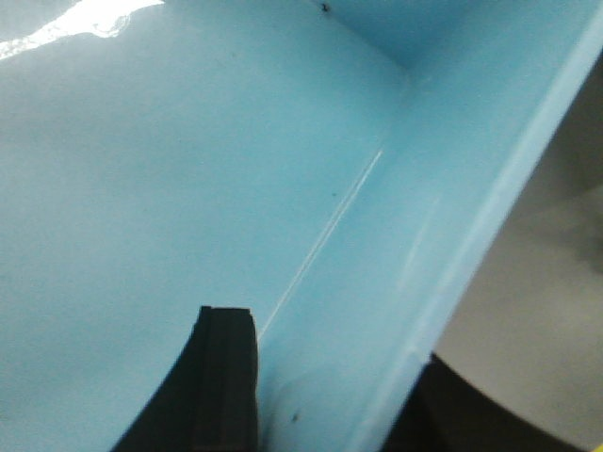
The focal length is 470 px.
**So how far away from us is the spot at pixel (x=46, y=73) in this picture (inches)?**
7.4 inches

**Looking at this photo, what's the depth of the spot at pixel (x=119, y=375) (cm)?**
19.5 centimetres

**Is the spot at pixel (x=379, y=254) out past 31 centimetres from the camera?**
no

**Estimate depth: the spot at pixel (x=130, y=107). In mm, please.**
195 millimetres

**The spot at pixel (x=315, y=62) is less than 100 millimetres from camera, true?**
no

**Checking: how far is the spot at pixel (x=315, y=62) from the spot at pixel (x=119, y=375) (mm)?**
157 millimetres

